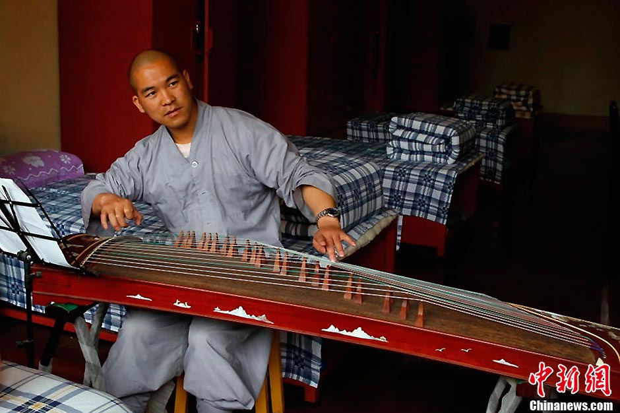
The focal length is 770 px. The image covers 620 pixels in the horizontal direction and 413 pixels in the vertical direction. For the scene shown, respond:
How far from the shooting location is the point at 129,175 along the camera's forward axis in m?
2.38

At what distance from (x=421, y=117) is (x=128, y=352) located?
2949mm

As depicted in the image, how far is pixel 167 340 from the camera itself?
2068 mm

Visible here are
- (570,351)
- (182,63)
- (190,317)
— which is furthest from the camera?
(182,63)

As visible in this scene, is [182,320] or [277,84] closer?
[182,320]

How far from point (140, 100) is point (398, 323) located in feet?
3.78

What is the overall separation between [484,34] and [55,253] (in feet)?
39.1

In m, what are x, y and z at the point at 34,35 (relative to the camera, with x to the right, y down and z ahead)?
(-1.47, -0.91, 4.11)

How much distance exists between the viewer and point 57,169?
3.83m

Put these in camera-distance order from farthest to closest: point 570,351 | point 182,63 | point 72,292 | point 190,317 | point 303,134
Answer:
point 303,134
point 182,63
point 190,317
point 72,292
point 570,351

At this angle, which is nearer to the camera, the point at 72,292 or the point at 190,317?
the point at 72,292

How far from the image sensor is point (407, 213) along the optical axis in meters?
4.41

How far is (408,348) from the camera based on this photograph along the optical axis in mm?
1541

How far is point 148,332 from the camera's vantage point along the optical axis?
203 cm

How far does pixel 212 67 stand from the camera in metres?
4.84

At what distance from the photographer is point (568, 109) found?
41.7 ft

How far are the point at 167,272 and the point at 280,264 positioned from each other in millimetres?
284

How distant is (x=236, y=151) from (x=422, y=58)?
7.64 m

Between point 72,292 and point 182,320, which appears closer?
point 72,292

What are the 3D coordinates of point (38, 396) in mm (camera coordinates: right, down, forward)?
(-540, 379, 1535)

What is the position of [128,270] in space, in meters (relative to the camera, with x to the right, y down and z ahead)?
(-0.43, 0.15, 1.82)

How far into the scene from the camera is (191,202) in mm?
2350

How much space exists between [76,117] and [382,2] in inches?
180
